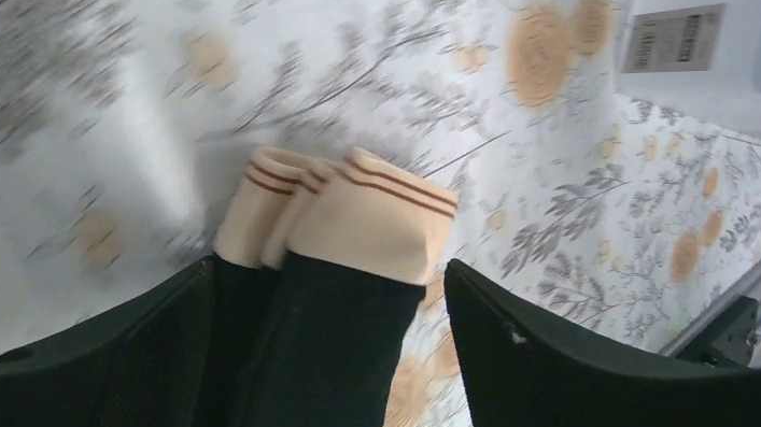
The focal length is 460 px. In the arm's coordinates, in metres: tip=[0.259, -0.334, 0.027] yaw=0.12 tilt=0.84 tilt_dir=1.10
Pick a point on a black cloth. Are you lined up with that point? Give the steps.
Black cloth: at (315, 382)
Spot straight below the gripper: (332, 265)
Offset right in the picture ≈ -0.010 m
Offset up in the picture ≈ -0.035 m
Picture right, in the arm's axes = (cos(yaw), sin(yaw)) = (cos(0.12), sin(0.12)) = (0.993, 0.120)
Picture up, in the arm's axes = (-sin(yaw), cos(yaw)) = (-0.120, 0.993)
Move = offset right × picture right + offset up × picture up = -0.010 × (0.993, 0.120) + (-0.035) × (-0.120, 0.993) = (-0.006, -0.036) m
New position = tip + move = (0.259, -0.334) + (-0.006, -0.036) = (0.253, -0.370) m
Distance to move = √((-0.006)² + (-0.036)²) = 0.036 m
Lined up (within 0.02 m)? 0.036 ≥ 0.02, so no
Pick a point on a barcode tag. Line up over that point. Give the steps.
Barcode tag: at (674, 34)
Spot straight below the gripper: (332, 265)
Offset right in the picture ≈ 0.189 m
Offset up in the picture ≈ 0.085 m
Picture right, in the arm's axes = (cos(yaw), sin(yaw)) = (cos(0.12), sin(0.12)) = (0.993, 0.120)
Picture up, in the arm's axes = (-sin(yaw), cos(yaw)) = (-0.120, 0.993)
Move = offset right × picture right + offset up × picture up = 0.189 × (0.993, 0.120) + 0.085 × (-0.120, 0.993) = (0.177, 0.107) m
New position = tip + move = (0.259, -0.334) + (0.177, 0.107) = (0.436, -0.227) m
Distance to move = √(0.177² + 0.107²) = 0.207 m
Already lined up (within 0.02 m)? 0.207 ≥ 0.02, so no
